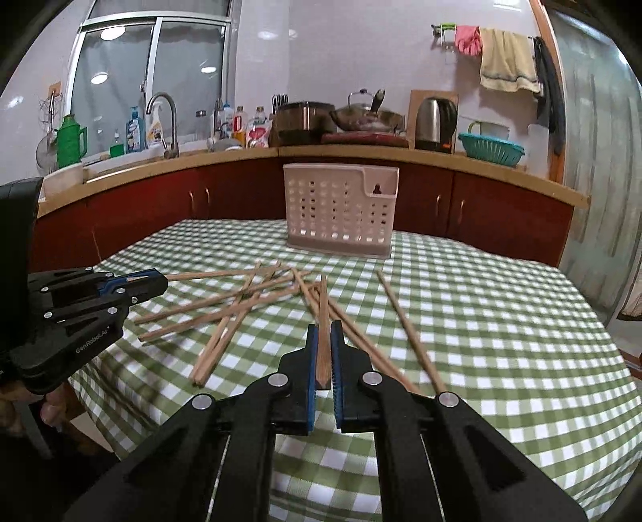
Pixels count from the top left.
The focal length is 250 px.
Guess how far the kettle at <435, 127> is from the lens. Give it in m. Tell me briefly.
0.697 m or so.
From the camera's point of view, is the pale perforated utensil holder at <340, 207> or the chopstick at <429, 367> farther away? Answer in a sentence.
The pale perforated utensil holder is the more distant one.
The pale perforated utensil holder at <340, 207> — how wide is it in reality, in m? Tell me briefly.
Maybe 0.176 m.
